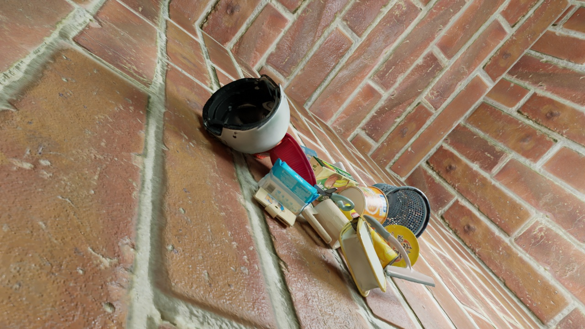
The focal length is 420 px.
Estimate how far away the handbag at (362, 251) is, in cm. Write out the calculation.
Endpoints: (358, 217), (385, 292)
Physical size ≈ 19.2 cm
Size in pixels = √((385 − 358)² + (292 − 217)²) = 80 px
Depth = focal length × physical size / size in pixels = 420 × 19.2 / 80 = 100.8 cm
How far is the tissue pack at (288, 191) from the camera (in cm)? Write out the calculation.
Endpoints: (273, 165), (315, 199)
Physical size ≈ 14.0 cm
Size in pixels = √((315 − 273)² + (199 − 165)²) = 54 px
Depth = focal length × physical size / size in pixels = 420 × 14.0 / 54 = 108.9 cm
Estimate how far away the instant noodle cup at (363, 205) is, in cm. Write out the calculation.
Endpoints: (339, 193), (387, 212)
Physical size ≈ 17.0 cm
Size in pixels = √((387 − 339)² + (212 − 193)²) = 52 px
Depth = focal length × physical size / size in pixels = 420 × 17.0 / 52 = 137.3 cm
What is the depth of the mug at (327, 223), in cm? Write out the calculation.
Endpoints: (306, 206), (339, 246)
Physical size ≈ 13.1 cm
Size in pixels = √((339 − 306)² + (246 − 206)²) = 52 px
Depth = focal length × physical size / size in pixels = 420 × 13.1 / 52 = 105.8 cm
